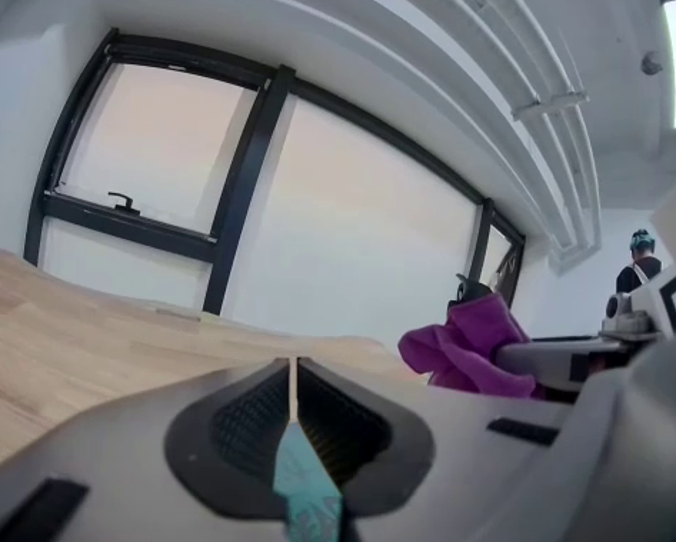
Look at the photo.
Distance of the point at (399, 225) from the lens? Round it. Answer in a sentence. The depth of the point at (399, 225) is 1.22 meters.
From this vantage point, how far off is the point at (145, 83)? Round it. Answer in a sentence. Looking through the camera, the point at (145, 83) is about 0.48 meters away.
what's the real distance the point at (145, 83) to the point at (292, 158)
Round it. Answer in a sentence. A string stretched from the point at (145, 83) to the point at (292, 158) would measure 0.76 meters.
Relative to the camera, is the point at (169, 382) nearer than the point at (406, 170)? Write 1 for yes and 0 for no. 1
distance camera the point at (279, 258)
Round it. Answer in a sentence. The depth of the point at (279, 258) is 0.93 meters.
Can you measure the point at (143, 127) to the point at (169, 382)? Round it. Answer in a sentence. The point at (169, 382) lies at a distance from the point at (143, 127) of about 0.97 meters.
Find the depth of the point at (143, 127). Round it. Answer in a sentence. Looking through the camera, the point at (143, 127) is about 0.54 meters away.
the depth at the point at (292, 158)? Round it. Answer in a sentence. The z-distance from the camera to the point at (292, 158) is 0.89 meters.
